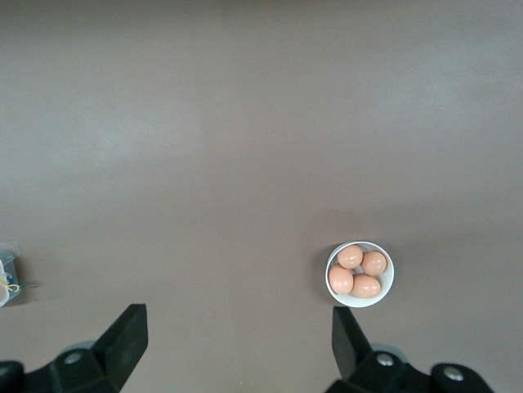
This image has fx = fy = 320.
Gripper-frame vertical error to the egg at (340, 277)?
0.122 m down
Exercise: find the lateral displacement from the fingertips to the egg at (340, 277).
0.147 m to the right
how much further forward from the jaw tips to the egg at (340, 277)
0.368 m
